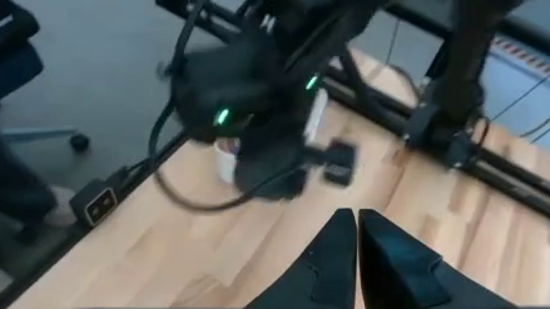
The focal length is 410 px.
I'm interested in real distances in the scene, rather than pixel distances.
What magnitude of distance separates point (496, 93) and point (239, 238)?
7.301 feet

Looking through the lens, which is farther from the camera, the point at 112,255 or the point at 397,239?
the point at 112,255

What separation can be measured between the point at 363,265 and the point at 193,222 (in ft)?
1.719

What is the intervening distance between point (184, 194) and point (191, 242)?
77 millimetres

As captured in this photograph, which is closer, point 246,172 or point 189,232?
point 246,172

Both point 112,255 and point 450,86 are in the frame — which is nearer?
point 112,255

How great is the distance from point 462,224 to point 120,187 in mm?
538

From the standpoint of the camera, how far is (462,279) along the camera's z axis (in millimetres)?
64

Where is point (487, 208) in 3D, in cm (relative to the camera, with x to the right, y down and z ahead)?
(38.0, 9.6, 68.9)

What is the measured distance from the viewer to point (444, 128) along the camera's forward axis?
0.704 metres

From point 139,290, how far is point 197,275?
7.0 centimetres

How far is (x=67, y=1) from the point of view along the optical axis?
2096 millimetres

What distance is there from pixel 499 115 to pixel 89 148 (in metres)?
2.036

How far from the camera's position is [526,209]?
70.0cm

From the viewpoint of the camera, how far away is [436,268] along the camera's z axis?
69 mm

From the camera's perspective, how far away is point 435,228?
0.646 m

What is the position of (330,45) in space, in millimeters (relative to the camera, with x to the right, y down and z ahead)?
(41, -80, 296)

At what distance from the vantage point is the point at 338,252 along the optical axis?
7.7 cm

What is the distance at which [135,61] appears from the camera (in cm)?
192.0

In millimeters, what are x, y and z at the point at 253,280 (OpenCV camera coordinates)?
(-27, 169, 552)

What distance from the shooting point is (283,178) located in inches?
14.24

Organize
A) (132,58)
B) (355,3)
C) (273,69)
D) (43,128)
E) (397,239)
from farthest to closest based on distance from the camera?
(132,58) → (43,128) → (273,69) → (355,3) → (397,239)

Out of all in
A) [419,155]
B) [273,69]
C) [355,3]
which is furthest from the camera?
[419,155]
